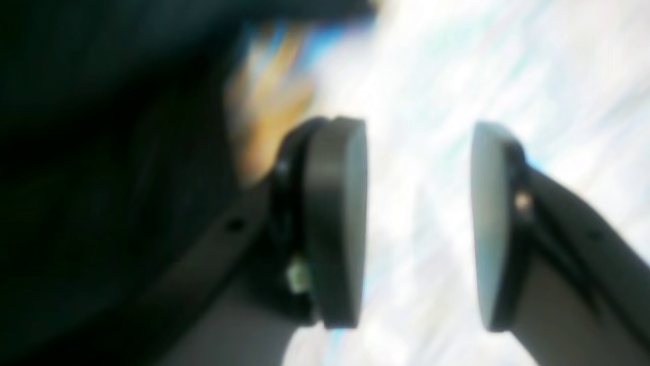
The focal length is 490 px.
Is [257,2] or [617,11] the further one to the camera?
[617,11]

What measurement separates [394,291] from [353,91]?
0.09 meters

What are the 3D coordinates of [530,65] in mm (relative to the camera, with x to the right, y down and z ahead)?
(105, -61, 239)

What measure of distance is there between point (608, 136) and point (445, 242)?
0.376 feet

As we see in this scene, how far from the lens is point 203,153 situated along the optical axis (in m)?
0.18

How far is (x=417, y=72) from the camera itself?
22.4cm

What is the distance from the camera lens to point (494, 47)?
23.5cm

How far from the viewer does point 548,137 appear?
0.24 metres

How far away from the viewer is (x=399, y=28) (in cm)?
22.4

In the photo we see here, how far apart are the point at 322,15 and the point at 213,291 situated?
0.555 feet

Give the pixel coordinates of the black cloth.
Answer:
[16, 83]

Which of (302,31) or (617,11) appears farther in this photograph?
(617,11)

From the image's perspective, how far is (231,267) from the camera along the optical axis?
0.247 ft

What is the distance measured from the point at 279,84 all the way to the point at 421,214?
0.08m

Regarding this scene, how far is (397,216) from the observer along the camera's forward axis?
21.5 cm

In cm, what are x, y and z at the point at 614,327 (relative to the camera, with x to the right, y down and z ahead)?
(3.7, 1.9, 5.8)

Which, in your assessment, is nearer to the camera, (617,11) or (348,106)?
(348,106)

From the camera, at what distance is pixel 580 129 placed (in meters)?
0.24
